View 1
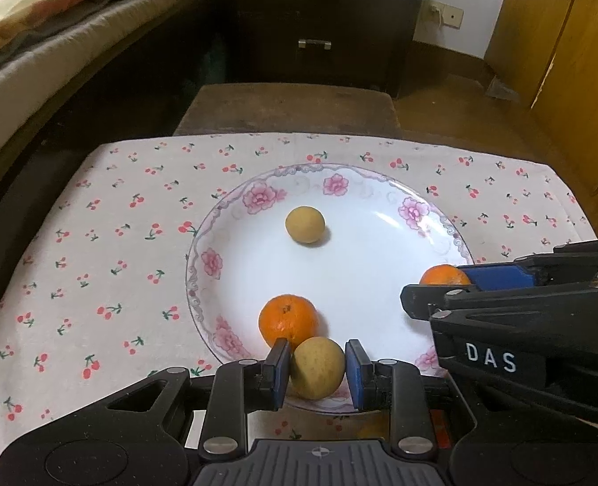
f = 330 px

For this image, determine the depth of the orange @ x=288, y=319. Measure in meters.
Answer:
About 0.172 m
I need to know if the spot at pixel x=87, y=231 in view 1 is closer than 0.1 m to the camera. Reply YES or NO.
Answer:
NO
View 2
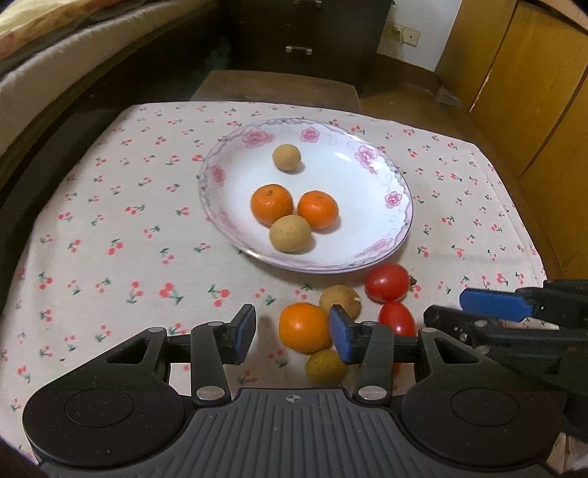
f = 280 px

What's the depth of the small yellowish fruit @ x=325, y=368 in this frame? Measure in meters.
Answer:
About 0.159 m
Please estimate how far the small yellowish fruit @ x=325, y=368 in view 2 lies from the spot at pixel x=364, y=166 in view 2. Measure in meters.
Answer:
About 0.204 m
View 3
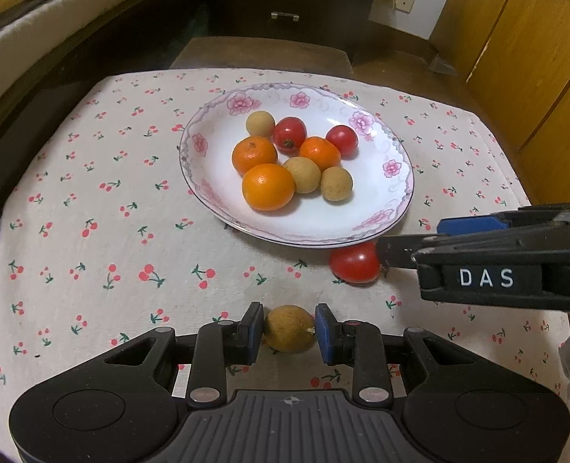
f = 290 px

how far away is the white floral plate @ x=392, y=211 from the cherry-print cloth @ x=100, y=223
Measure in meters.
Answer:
About 0.219 m
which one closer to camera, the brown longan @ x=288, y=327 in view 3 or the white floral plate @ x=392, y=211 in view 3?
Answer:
The brown longan
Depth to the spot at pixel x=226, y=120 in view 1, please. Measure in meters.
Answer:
About 0.381 m
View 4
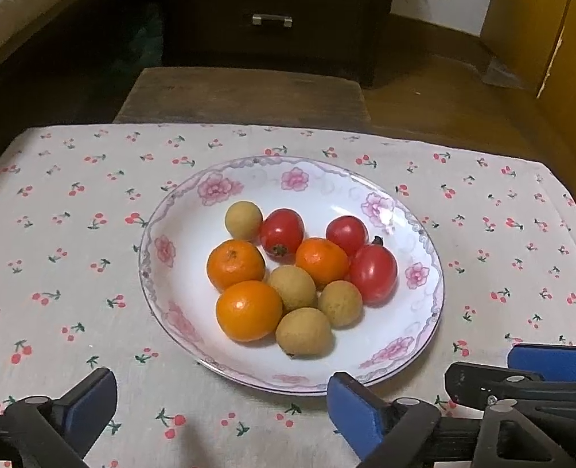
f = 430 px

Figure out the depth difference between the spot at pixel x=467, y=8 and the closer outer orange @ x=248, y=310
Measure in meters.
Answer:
About 1.025 m
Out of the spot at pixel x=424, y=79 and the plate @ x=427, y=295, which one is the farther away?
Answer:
The spot at pixel x=424, y=79
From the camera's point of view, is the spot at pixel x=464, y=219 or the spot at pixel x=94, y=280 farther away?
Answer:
The spot at pixel x=464, y=219
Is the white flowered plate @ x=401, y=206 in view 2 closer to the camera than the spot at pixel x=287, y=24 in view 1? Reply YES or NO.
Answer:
YES
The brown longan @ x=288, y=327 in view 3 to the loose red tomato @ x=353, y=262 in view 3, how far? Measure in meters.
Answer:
About 0.067 m
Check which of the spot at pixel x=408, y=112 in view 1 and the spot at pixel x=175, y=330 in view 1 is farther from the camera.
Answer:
The spot at pixel x=408, y=112 in view 1
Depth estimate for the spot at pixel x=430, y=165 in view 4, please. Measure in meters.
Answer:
About 0.391 m
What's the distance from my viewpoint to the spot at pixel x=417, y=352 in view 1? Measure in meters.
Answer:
About 0.184 m
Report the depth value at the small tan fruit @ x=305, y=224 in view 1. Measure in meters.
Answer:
About 0.229 m
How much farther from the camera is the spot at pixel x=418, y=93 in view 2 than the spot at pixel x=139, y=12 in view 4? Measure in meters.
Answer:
0.328 m
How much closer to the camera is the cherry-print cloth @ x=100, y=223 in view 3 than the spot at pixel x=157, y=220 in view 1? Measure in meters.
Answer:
0.073 m
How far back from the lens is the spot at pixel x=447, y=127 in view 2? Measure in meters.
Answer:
About 0.990 m
